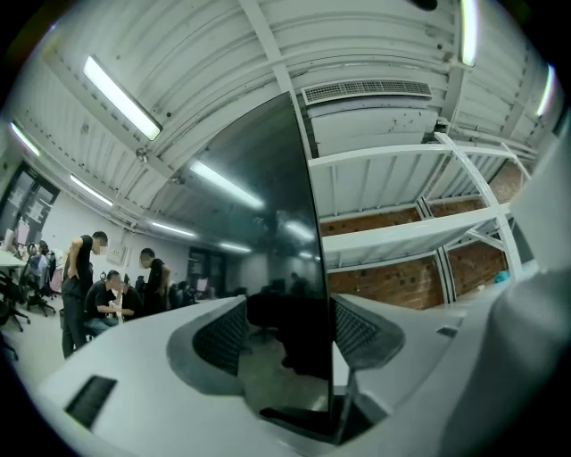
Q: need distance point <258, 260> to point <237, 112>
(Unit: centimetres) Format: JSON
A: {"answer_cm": 167.0}
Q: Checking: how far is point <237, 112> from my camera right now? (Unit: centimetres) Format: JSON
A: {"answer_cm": 110.6}
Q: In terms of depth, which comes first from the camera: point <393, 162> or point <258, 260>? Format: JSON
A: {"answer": "point <258, 260>"}
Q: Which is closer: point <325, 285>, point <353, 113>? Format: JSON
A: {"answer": "point <325, 285>"}
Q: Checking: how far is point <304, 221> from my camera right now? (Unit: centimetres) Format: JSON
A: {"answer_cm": 11.8}
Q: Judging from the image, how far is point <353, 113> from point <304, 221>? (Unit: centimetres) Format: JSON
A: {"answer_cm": 137.1}
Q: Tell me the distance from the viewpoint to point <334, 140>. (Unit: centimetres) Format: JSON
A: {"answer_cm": 112.3}
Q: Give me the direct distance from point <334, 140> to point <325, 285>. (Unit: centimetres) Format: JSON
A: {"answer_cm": 143.1}
